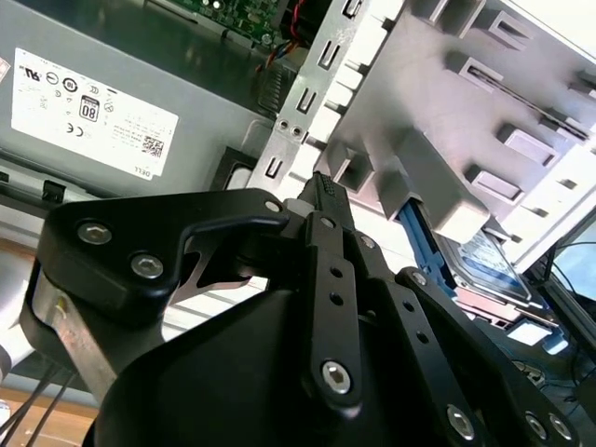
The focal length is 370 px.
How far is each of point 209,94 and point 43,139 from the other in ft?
0.304

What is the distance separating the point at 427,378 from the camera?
0.071 m

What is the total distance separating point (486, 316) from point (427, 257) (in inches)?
2.35

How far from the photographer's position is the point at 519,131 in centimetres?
33.5

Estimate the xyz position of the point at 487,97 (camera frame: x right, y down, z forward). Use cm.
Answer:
(17.2, -11.2, 33.0)

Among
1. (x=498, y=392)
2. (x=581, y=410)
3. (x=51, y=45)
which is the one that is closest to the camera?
(x=498, y=392)

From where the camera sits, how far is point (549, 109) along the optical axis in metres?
0.335

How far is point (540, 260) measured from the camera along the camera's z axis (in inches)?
46.64

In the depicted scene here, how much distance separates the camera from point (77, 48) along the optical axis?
16.9 centimetres

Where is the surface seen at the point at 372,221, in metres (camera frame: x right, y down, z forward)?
(0.084, 0.000, 0.411)

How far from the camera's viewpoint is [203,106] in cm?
18.4

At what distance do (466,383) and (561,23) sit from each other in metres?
0.340

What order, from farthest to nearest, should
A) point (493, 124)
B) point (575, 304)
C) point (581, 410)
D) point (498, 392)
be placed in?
1. point (581, 410)
2. point (575, 304)
3. point (493, 124)
4. point (498, 392)

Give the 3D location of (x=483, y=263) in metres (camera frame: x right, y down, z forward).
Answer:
(0.154, 0.034, 0.303)

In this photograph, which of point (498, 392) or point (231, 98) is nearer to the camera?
point (498, 392)

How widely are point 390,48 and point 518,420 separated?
30.2cm

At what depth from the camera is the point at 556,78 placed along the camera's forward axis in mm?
320

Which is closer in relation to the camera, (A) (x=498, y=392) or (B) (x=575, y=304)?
(A) (x=498, y=392)

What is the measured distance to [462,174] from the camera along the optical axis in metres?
0.372

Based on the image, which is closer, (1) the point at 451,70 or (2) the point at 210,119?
(2) the point at 210,119

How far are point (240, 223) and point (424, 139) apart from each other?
0.876 ft

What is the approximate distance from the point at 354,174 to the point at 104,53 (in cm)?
23.4

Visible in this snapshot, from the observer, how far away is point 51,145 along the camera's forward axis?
19.4 cm
